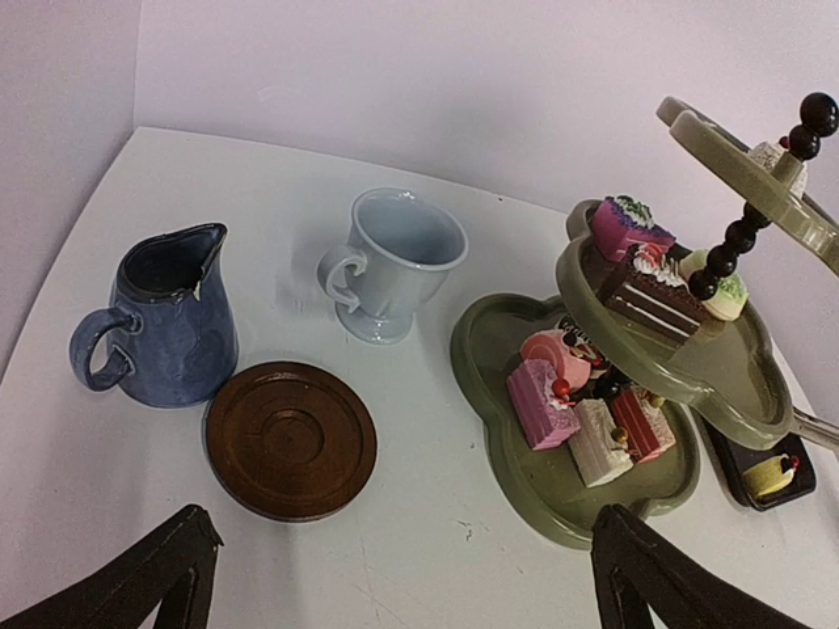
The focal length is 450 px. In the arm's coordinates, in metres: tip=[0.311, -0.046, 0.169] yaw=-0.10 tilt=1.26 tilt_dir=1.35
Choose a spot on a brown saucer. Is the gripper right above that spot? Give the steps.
Brown saucer: pixel (291, 439)
Going straight down, the gripper lands at: (301, 606)
Offset right in the image ~ -0.018 m
Offset up in the image ~ 0.102 m
Image right, in the arm's axes = (cos(yaw), sin(yaw)) = (cos(-0.10), sin(-0.10)) = (0.995, -0.100)
Image up, in the arm's axes = (-sin(yaw), cos(yaw)) = (0.100, 0.995)
Move = offset right * image right + offset up * image up = -0.018 * (0.995, -0.100) + 0.102 * (0.100, 0.995) = (-0.008, 0.103) m
Target = tip + move = (0.311, -0.046) + (-0.008, 0.103) = (0.303, 0.057) m
Distance to move = sqrt((-0.008)**2 + 0.103**2) = 0.103 m
Lined up (within 0.02 m)? 0.103 >= 0.02, so no
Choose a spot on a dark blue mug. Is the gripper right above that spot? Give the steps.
Dark blue mug: pixel (164, 321)
Going straight down, the gripper lands at: (301, 606)
Offset right in the image ~ -0.104 m
Offset up in the image ~ 0.119 m
Image right, in the arm's axes = (cos(yaw), sin(yaw)) = (cos(-0.10), sin(-0.10)) = (0.995, -0.100)
Image up, in the arm's axes = (-sin(yaw), cos(yaw)) = (0.100, 0.995)
Move = offset right * image right + offset up * image up = -0.104 * (0.995, -0.100) + 0.119 * (0.100, 0.995) = (-0.092, 0.129) m
Target = tip + move = (0.311, -0.046) + (-0.092, 0.129) = (0.219, 0.083) m
Distance to move = sqrt((-0.092)**2 + 0.129**2) = 0.158 m
Lined up (within 0.02 m)? 0.158 >= 0.02, so no
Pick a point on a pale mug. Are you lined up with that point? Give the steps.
Pale mug: pixel (400, 262)
Going straight down, the gripper lands at: (301, 606)
Offset right in the image ~ 0.022 m
Offset up in the image ~ 0.191 m
Image right, in the arm's axes = (cos(yaw), sin(yaw)) = (cos(-0.10), sin(-0.10)) = (0.995, -0.100)
Image up, in the arm's axes = (-sin(yaw), cos(yaw)) = (0.100, 0.995)
Move = offset right * image right + offset up * image up = 0.022 * (0.995, -0.100) + 0.191 * (0.100, 0.995) = (0.041, 0.188) m
Target = tip + move = (0.311, -0.046) + (0.041, 0.188) = (0.352, 0.142) m
Distance to move = sqrt(0.041**2 + 0.188**2) = 0.192 m
Lined up (within 0.02 m)? 0.192 >= 0.02, so no
